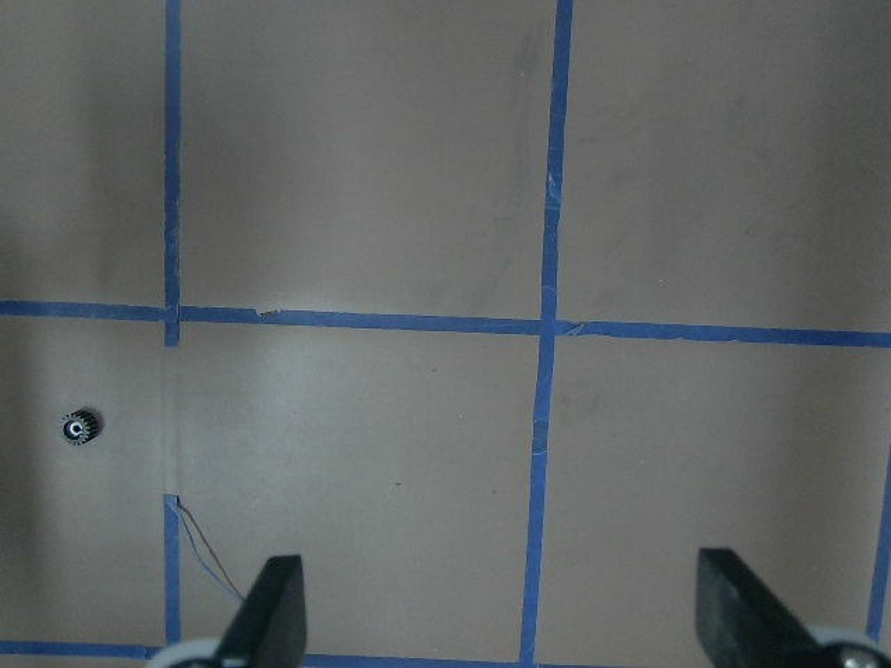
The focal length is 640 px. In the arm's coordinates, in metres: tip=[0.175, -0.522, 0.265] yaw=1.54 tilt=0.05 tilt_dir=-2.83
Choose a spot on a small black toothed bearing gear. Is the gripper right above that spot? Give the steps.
Small black toothed bearing gear: pixel (81, 427)
Going straight down, the gripper lands at: (475, 402)
Gap right in the picture ≈ -0.262 m
Gap up in the picture ≈ -0.012 m
Picture right, in the arm's axes = (cos(yaw), sin(yaw)) = (cos(1.54), sin(1.54)) = (0.031, 1.000)
Picture up, in the arm's axes = (-sin(yaw), cos(yaw)) = (-1.000, 0.031)
Move = gap right × picture right + gap up × picture up = -0.262 × (0.031, 1.000) + (-0.012) × (-1.000, 0.031) = (0.004, -0.262) m
New position = tip + move = (0.175, -0.522) + (0.004, -0.262) = (0.179, -0.784) m
Distance to move = √(0.004² + (-0.262)²) = 0.262 m
Lined up (within 0.02 m)? 0.262 ≥ 0.02, so no
